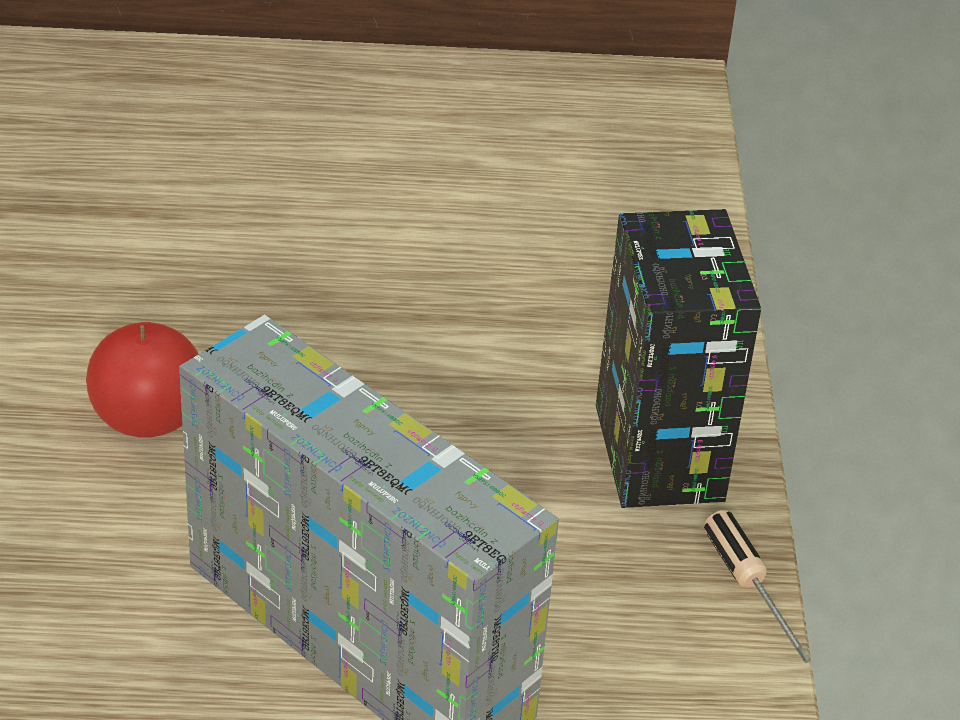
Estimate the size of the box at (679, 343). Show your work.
Real size ≈ 18.3 cm
Edges: (660, 505), (696, 210)
Size in pixels = √((696 − 660)² + (505 − 210)²) = 297 px
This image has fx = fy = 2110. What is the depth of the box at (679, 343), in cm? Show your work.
Distance from the camera = focal length × real size ÷ size in pixels = 2110 × 18.3 ÷ 297 = 130.0 cm
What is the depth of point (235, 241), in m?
1.473
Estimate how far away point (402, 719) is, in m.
1.150
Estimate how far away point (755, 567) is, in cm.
124.3
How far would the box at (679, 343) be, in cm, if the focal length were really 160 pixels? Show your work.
Distance from the camera = focal length × real size ÷ size in pixels = 160 × 18.3 ÷ 297 = 9.9 cm
